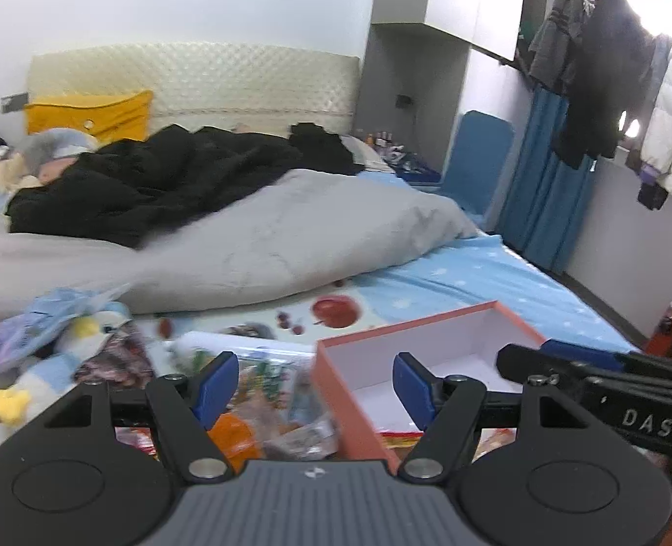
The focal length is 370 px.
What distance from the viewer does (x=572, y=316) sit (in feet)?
2.580

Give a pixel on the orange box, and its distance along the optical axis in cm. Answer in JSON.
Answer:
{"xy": [348, 398], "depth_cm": 36.4}

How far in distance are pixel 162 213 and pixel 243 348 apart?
34.6cm

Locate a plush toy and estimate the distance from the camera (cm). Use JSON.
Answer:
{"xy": [41, 373], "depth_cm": 30.5}

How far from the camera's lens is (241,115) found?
1718 millimetres

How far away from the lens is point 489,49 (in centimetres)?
163.9

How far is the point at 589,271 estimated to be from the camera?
202.3cm

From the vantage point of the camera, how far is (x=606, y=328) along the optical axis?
0.762 meters

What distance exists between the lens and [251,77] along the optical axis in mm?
1646

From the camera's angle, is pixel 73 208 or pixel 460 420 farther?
pixel 73 208

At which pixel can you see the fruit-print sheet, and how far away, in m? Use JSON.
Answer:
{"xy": [337, 310], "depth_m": 0.672}

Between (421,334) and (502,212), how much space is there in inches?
90.39

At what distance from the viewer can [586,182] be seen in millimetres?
1848

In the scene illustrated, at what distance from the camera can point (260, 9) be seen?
151.9cm

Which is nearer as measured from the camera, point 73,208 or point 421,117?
point 73,208

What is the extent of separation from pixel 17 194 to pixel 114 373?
0.725 meters

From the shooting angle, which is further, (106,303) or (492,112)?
(492,112)

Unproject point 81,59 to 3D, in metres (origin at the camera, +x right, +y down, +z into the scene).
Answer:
(-1.196, -1.026, 1.199)

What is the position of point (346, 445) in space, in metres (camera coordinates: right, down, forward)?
(0.013, 0.196, 0.383)

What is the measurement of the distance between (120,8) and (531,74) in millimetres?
1942

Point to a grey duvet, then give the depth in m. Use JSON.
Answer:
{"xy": [269, 251], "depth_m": 0.675}
